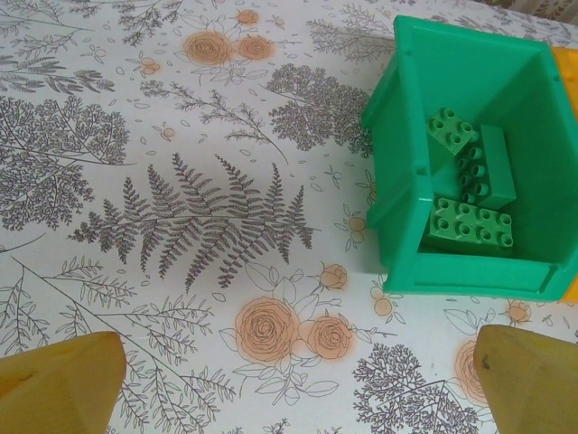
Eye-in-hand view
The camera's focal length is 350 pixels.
Input: How far ahead of the fingertips, along the gripper's axis, is the green lego @ (486, 183)?
Output: 0.175 meters.
Input: Estimate the left/right move needed to align the gripper with the green brick @ (462, 228).
Output: It's 0.118 meters to the right.
Input: How much more forward travel do the fingers need to be level with the green brick @ (462, 228)?
Output: 0.150 meters.
